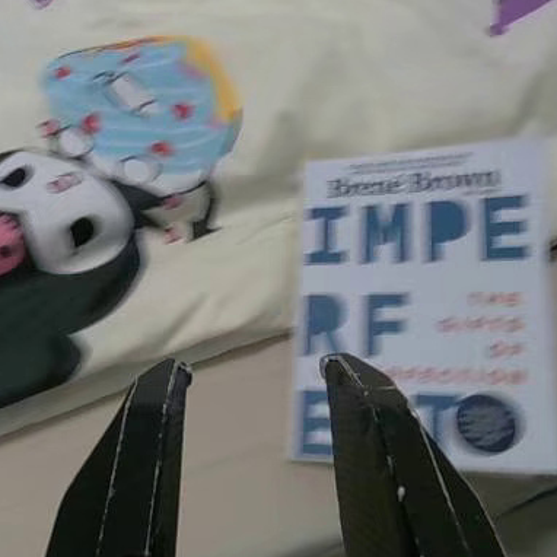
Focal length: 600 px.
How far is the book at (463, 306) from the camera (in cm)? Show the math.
Real span ≈ 14.1 cm
Edges: (301, 306), (551, 306)
Apparent span = 551 - 301 = 250 px
Depth = focal length * real span / apparent span = 600 * 14.1 / 250 = 33.8 cm
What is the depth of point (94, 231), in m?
0.37
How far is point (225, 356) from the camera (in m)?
0.37
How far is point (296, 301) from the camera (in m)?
0.37
